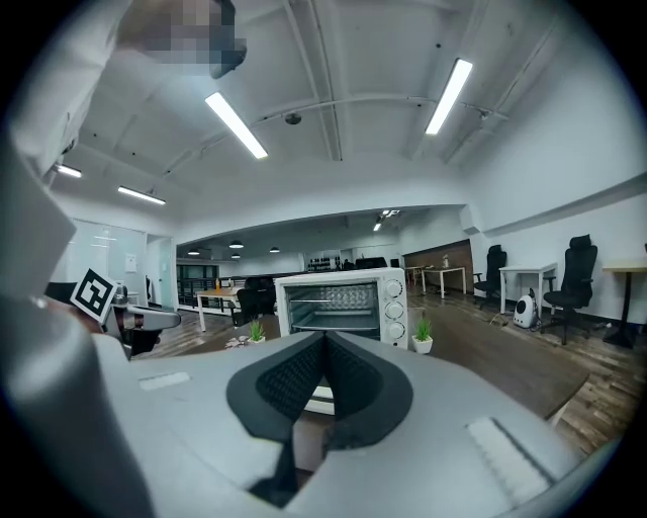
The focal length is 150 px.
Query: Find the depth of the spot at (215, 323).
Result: 2.61m.
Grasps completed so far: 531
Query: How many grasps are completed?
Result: 531 grasps have been completed.
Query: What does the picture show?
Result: A gripper with black jaws faces a white toaster oven on a table in a bright, open office.
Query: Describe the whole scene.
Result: A wide-angle view from behind a gripper with black jaws shows a white toaster oven on a dark table, with a small potted plant on either side of it. Behind it is a large white office space with desks, black chairs and a wood-look floor. Long bright lights hang from the ceiling, and a person's blurred face is partly visible at the top left.
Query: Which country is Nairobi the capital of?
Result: Kenya
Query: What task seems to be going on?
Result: The gripper seems to be about to do something with the toaster oven, though exactly what isn't clear.
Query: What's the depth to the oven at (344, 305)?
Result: 0.69m.
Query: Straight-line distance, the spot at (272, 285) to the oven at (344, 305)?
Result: 1.17m.
